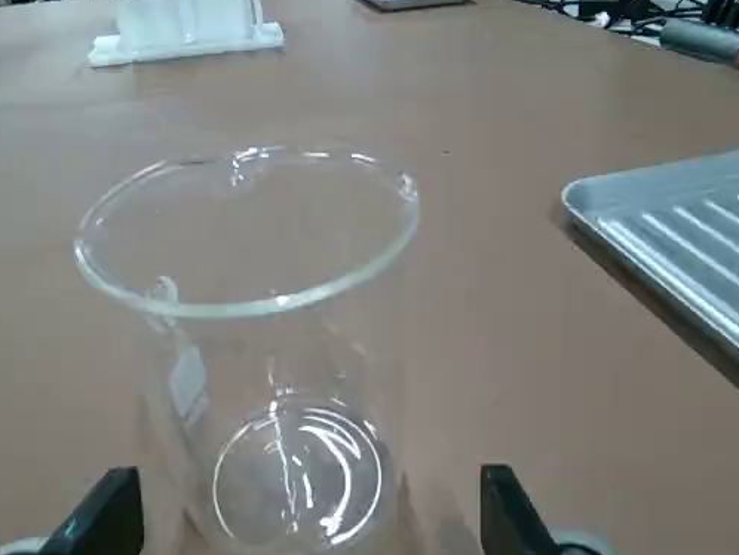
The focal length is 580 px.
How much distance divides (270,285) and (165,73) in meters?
0.434

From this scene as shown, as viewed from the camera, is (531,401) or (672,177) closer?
(531,401)

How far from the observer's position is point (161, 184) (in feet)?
1.188

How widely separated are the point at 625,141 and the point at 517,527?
35.3 centimetres

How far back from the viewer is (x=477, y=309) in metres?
0.256

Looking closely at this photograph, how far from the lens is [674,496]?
0.585ft

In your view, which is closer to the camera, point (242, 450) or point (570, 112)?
point (242, 450)

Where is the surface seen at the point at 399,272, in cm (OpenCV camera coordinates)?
(1.4, -0.3, 28.0)

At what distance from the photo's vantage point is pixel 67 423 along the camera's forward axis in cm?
20.9

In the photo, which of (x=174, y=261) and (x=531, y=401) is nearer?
(x=531, y=401)

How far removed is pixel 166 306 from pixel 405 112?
29.7 cm

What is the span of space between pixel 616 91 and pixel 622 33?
0.228m

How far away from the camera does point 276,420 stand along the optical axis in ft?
0.679

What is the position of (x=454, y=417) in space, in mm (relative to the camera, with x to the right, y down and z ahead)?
(30, 50, 206)

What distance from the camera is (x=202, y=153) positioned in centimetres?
41.4

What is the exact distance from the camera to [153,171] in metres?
0.374

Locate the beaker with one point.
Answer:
[263, 355]

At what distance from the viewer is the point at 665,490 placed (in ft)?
0.591
